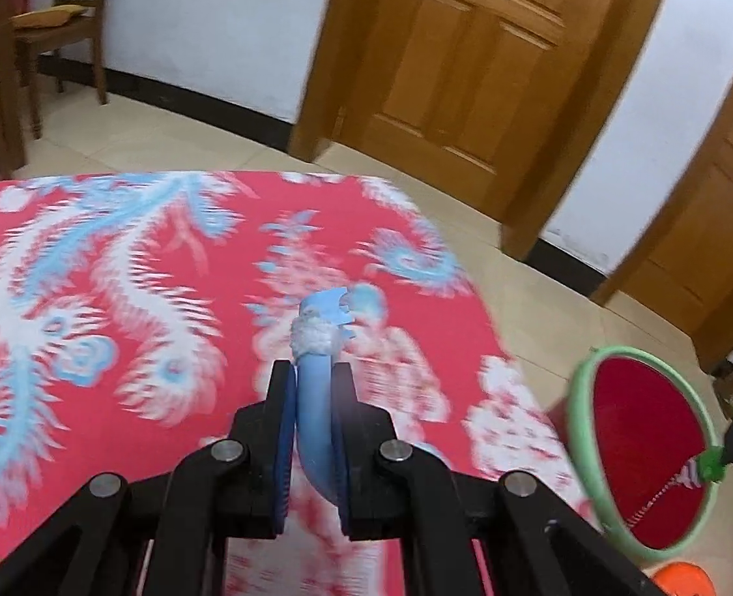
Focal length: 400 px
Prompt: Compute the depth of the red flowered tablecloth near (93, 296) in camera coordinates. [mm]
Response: 206 mm.

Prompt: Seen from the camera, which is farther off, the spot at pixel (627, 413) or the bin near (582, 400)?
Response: The spot at pixel (627, 413).

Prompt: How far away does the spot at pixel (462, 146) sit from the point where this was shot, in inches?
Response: 57.1 in.

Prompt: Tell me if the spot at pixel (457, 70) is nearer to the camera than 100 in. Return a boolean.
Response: True

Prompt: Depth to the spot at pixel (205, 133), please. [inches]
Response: 54.0 in.

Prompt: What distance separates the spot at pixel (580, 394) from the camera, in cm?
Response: 31.2 cm.

